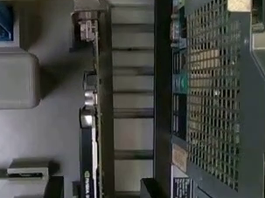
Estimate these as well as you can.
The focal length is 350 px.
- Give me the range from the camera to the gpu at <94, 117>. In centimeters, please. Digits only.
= 24.3
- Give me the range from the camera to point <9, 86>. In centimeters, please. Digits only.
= 16.9
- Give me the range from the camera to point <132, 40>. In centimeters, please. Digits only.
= 32.6
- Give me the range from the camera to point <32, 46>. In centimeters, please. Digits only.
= 30.7
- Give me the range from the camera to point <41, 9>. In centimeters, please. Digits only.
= 30.8
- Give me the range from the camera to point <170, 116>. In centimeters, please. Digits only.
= 31.6
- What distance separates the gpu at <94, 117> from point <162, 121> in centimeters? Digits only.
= 9.1
